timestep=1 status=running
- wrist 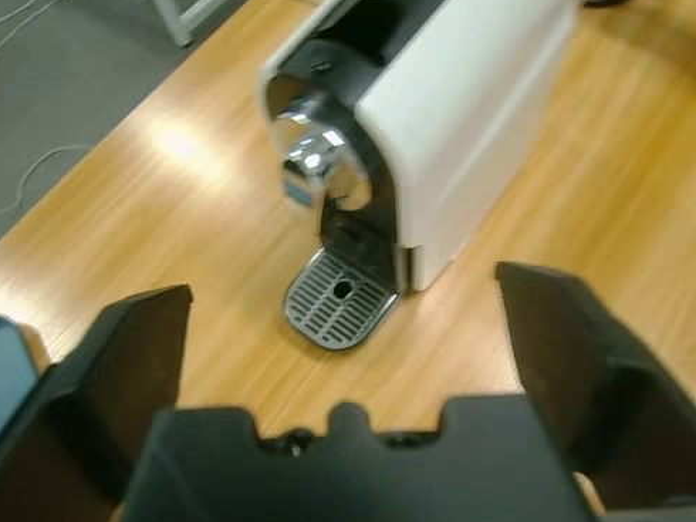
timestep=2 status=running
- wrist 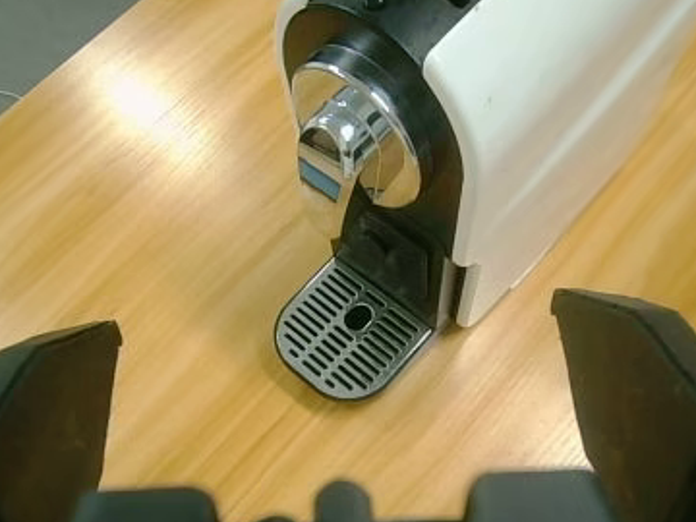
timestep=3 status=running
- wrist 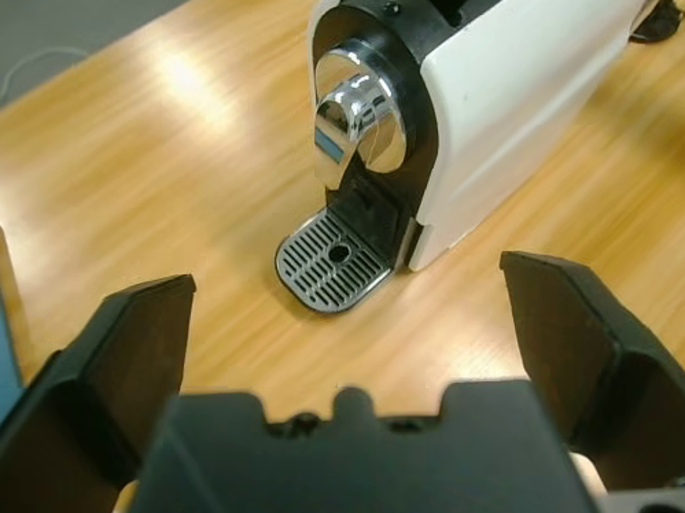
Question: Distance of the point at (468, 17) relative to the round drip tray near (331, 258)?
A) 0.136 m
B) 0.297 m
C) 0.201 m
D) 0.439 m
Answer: C) 0.201 m

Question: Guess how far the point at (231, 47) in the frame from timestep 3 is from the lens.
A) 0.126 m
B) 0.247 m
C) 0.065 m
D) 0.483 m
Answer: D) 0.483 m

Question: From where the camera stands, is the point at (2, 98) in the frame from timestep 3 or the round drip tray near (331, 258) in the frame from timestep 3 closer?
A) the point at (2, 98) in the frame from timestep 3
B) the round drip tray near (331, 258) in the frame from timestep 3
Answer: B) the round drip tray near (331, 258) in the frame from timestep 3

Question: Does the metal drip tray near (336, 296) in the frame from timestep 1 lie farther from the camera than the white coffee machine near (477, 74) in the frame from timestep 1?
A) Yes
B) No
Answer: A) Yes

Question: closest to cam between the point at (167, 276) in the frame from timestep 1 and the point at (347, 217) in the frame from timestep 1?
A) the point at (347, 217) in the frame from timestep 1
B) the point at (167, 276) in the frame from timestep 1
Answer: A) the point at (347, 217) in the frame from timestep 1

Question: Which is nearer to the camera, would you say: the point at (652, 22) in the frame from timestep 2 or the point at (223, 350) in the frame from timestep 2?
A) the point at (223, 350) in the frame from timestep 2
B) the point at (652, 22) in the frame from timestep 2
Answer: B) the point at (652, 22) in the frame from timestep 2

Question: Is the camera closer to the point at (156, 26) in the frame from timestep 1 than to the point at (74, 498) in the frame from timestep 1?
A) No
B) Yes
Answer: A) No

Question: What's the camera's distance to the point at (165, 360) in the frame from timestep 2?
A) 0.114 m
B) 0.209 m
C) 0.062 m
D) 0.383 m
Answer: D) 0.383 m

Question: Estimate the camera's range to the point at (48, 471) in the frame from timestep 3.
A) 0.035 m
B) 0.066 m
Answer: B) 0.066 m

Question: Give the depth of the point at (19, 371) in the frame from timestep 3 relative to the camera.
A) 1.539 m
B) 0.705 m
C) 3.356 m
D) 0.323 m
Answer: D) 0.323 m

